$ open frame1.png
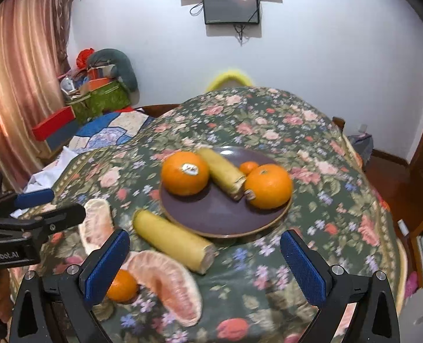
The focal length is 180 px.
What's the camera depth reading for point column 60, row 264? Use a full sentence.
The camera is separated from point column 60, row 264 by 0.148 m.
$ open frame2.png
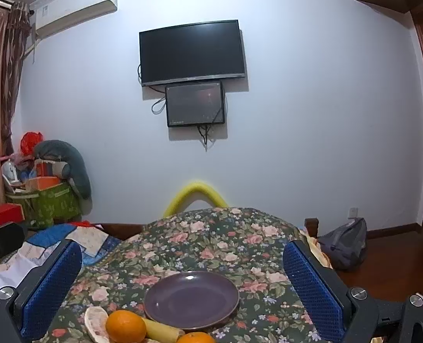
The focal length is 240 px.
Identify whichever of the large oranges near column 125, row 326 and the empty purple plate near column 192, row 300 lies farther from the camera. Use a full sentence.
Given the large oranges near column 125, row 326 and the empty purple plate near column 192, row 300, the farther one from the lens is the empty purple plate.
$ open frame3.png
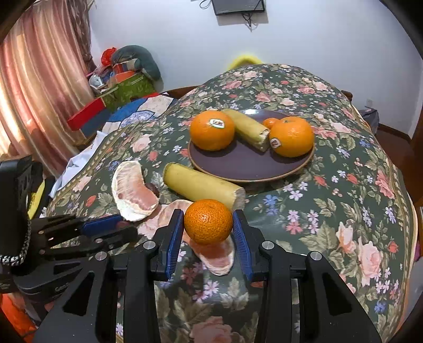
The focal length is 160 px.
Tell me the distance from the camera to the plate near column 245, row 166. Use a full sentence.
The estimated depth of the plate near column 245, row 166 from the camera is 0.215 m.
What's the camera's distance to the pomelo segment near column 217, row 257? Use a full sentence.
The estimated depth of the pomelo segment near column 217, row 257 from the camera is 0.131 m.
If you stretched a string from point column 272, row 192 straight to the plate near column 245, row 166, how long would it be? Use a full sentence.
The distance from point column 272, row 192 to the plate near column 245, row 166 is 0.054 m.
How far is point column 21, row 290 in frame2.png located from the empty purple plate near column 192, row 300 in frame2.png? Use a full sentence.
The real-world distance between point column 21, row 290 in frame2.png and the empty purple plate near column 192, row 300 in frame2.png is approximately 0.451 m.
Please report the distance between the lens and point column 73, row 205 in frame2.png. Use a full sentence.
The photo places point column 73, row 205 in frame2.png at a depth of 1.695 m.
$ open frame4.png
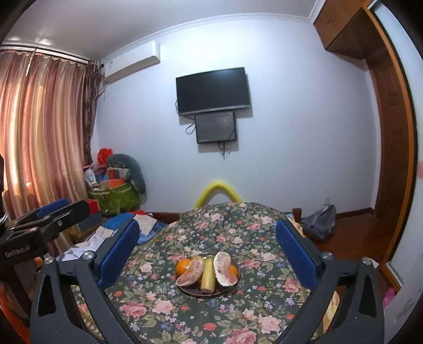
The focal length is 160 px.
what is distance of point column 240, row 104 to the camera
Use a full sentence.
The distance from the camera to point column 240, row 104 is 1.437 m.
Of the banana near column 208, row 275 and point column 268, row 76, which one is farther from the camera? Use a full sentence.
Out of point column 268, row 76 and the banana near column 208, row 275, the one further from the camera is point column 268, row 76.
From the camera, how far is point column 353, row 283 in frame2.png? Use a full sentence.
Measured from the camera, point column 353, row 283 in frame2.png is 1.217 m away.
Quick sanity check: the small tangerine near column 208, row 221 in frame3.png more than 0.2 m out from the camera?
no
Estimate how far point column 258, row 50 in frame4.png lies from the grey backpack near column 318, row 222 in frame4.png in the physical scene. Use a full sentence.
The vector from the grey backpack near column 318, row 222 in frame4.png to point column 258, row 50 in frame4.png has a length of 1.842 m.
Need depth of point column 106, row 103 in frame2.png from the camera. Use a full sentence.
From where the picture was taken, point column 106, row 103 in frame2.png is about 1.678 m away.
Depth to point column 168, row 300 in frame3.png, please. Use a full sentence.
In camera coordinates, point column 168, row 300 in frame3.png has a depth of 0.112 m.
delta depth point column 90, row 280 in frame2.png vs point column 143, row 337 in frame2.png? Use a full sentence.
The range offset of point column 90, row 280 in frame2.png beyond point column 143, row 337 in frame2.png is 0.181 m.
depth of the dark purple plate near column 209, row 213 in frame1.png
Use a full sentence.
The range from the camera to the dark purple plate near column 209, row 213 in frame1.png is 0.236 m.
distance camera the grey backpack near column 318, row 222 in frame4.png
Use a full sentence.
The grey backpack near column 318, row 222 in frame4.png appears at a camera distance of 1.210 m.
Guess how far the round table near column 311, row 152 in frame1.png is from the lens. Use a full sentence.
The camera sees the round table near column 311, row 152 in frame1.png at a depth of 0.353 m.
